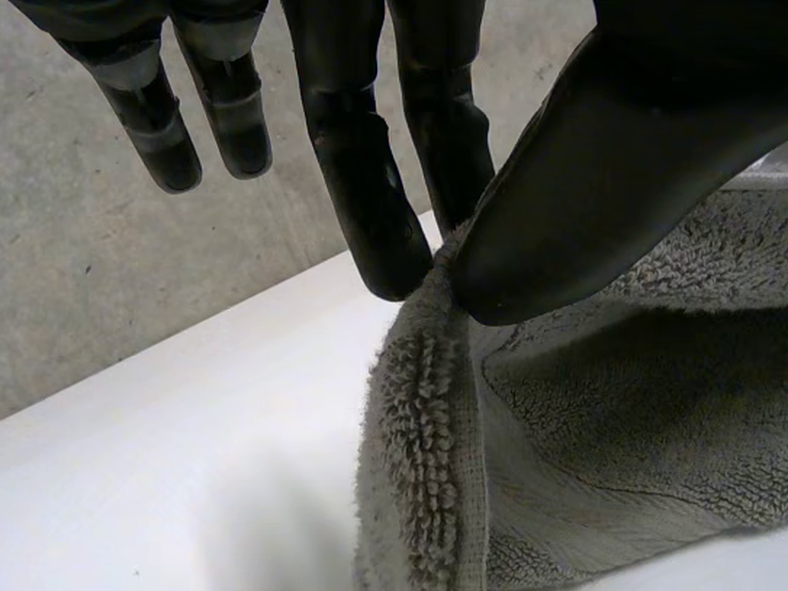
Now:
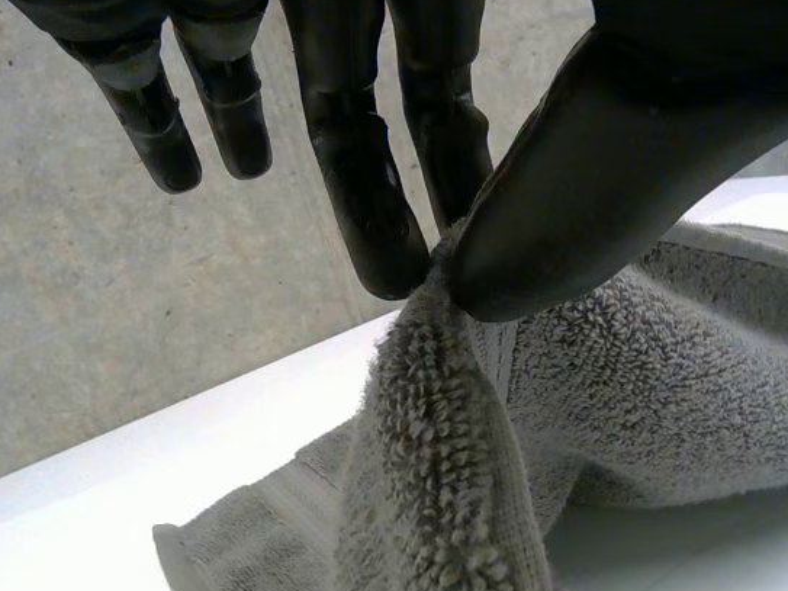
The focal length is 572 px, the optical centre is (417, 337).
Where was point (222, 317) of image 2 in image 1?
[152, 270]
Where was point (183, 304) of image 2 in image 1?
[105, 258]
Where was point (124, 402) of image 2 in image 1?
[50, 370]
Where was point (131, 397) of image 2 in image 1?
[57, 364]
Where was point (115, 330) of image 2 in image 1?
[28, 291]
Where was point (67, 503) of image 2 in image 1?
out of view
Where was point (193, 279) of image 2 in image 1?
[113, 229]
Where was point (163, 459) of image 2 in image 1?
[91, 432]
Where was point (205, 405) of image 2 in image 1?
[140, 368]
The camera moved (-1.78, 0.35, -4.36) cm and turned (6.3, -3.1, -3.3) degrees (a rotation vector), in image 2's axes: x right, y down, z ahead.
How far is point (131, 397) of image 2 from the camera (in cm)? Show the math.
Same point in image 1: (57, 364)
Lens distortion: small
With the camera's turn undone = (57, 364) rotated by (-6.3, 3.1, 3.3) degrees = (93, 406)
Shift in x = 93 - 131 = -38 px
Pixels from centre = 93 - 417 = -324 px
Depth = (focal length * move right - pixels from centre * move ahead) / shift = (572 * (-1.78) - (-324) * (-4.36)) / (-38) = (-1018.16 - 1412.64) / (-38) = -2430.8 / (-38) = 64.0 cm
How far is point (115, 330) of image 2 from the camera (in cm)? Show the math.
Same point in image 1: (28, 291)
Lens distortion: small
With the camera's turn undone = (28, 291) rotated by (-6.3, 3.1, 3.3) degrees = (75, 334)
Shift in x = 75 - 115 = -40 px
Pixels from centre = 75 - 417 = -342 px
Depth = (focal length * move right - pixels from centre * move ahead) / shift = (572 * (-1.78) - (-342) * (-4.36)) / (-40) = (-1018.16 - 1491.12) / (-40) = -2509.28 / (-40) = 62.7 cm
